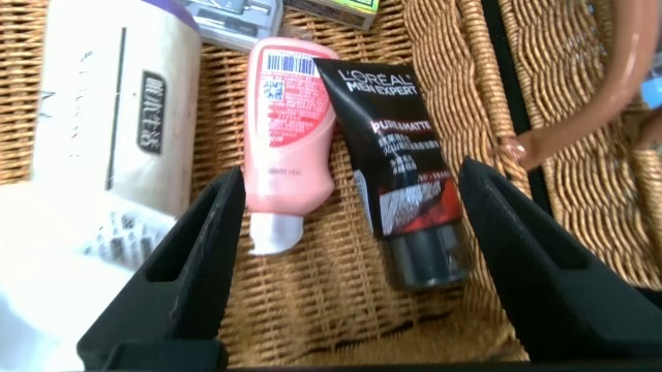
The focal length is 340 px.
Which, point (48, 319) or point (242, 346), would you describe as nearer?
point (48, 319)

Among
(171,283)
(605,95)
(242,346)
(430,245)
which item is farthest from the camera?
(242,346)

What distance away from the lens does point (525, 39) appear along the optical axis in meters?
0.22

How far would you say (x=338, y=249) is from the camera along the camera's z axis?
0.20m

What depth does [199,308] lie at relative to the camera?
0.08 meters

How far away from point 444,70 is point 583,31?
84mm

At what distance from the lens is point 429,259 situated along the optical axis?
0.16 m

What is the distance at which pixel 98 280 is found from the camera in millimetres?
109

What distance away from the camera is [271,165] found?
17.7cm

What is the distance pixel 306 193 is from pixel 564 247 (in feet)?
0.40

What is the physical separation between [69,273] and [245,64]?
14.9 cm

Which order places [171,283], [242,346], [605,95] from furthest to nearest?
1. [242,346]
2. [605,95]
3. [171,283]

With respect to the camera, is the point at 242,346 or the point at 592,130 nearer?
the point at 592,130

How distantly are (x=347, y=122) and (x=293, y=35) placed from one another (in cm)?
7.5

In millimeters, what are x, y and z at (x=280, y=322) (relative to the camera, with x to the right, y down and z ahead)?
(-25, 80, 193)

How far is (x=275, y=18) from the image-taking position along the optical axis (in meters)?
0.20

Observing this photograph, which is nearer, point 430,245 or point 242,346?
point 430,245

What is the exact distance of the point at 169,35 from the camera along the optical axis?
0.15m

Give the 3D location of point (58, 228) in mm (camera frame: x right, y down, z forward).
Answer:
(-91, 15, 113)

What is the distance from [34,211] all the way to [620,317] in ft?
0.54

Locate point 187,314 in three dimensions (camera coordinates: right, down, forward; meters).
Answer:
(-0.029, 0.027, 0.069)

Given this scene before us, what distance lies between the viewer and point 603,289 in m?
0.07

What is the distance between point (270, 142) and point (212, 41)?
7.6cm
